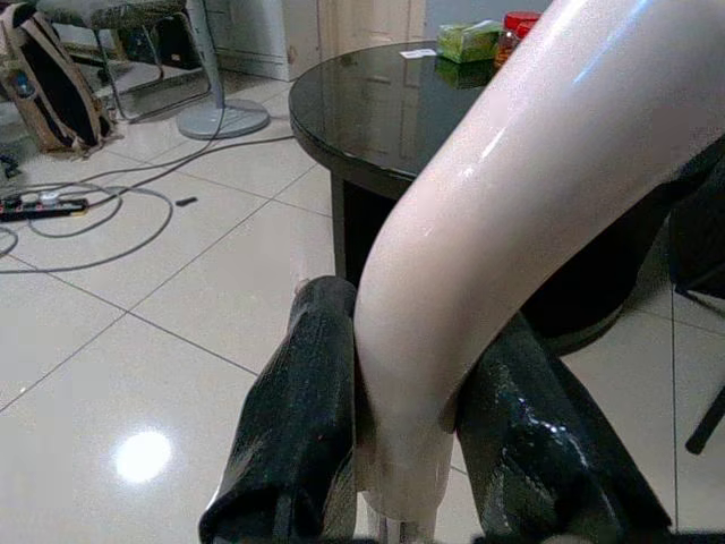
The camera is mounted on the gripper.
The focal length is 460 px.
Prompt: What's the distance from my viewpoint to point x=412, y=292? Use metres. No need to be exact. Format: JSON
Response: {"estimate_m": 0.06}

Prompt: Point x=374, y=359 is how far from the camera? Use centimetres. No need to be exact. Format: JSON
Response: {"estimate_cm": 7}

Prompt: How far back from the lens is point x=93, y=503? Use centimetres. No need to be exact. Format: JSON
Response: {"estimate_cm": 69}

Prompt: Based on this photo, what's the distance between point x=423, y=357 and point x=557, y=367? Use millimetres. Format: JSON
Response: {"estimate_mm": 18}

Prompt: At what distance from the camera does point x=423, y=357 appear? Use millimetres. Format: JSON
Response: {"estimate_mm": 64}

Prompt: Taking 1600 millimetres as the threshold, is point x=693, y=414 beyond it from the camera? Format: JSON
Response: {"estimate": false}

